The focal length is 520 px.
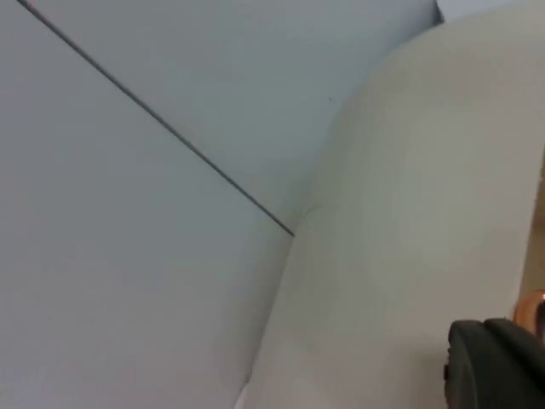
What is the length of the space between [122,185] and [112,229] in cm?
2.7

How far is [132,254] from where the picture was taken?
0.326 meters

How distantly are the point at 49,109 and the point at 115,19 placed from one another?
57 mm

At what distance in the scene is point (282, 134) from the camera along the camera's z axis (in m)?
0.409

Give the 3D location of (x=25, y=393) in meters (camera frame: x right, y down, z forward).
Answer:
(-0.138, 0.099, 0.291)

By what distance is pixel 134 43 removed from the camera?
28.0 centimetres

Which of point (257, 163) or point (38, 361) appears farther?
point (257, 163)

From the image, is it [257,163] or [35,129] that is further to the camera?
[257,163]

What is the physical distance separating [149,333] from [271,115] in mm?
179

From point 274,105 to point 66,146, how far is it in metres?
0.166

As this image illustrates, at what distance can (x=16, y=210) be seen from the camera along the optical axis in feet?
0.847

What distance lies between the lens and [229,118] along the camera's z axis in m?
0.356

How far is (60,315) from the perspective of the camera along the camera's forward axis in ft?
0.972

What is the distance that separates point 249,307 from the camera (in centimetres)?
44.7

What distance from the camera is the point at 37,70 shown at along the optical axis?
0.248m

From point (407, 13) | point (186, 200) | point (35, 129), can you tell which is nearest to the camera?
point (35, 129)

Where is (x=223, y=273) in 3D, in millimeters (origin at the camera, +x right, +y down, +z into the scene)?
(-41, 47, 405)

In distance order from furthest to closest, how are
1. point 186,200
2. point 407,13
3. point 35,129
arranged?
point 407,13, point 186,200, point 35,129

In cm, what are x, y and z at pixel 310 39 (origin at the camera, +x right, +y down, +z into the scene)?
(2.6, -13.3, 39.9)

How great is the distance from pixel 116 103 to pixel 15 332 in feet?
0.434

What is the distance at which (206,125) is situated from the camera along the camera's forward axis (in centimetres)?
34.1

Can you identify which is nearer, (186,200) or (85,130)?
(85,130)

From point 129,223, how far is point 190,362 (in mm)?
139
